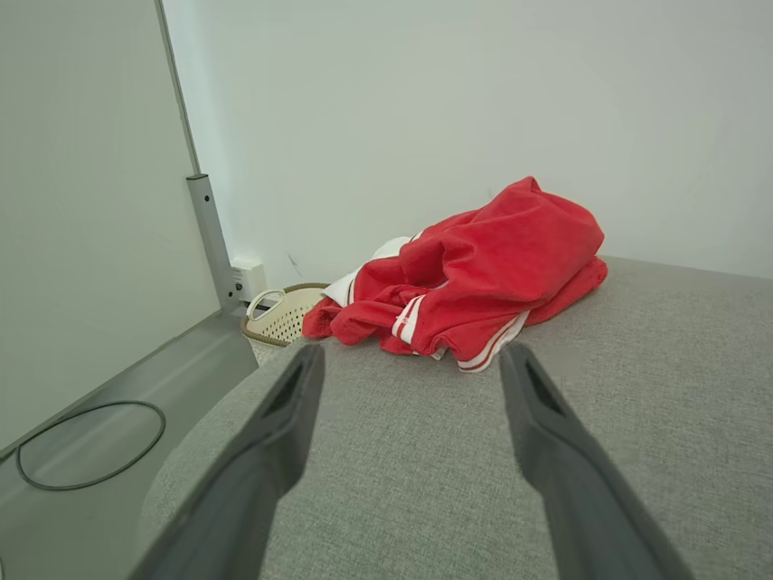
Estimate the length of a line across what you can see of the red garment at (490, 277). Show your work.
Physical span ≈ 19.5 cm
Edges: (379, 341), (594, 218)
Apparent span = √((594 − 379)² + (341 − 218)²) = 248 px
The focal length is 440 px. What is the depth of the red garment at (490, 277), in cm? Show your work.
Distance from the camera = focal length × physical span / apparent span = 440 × 19.5 / 248 = 34.6 cm
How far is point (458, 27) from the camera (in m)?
0.63
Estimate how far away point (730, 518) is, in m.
0.21
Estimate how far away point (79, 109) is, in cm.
64.0
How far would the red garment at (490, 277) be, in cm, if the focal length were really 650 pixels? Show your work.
Distance from the camera = focal length × physical span / apparent span = 650 × 19.5 / 248 = 51.1 cm
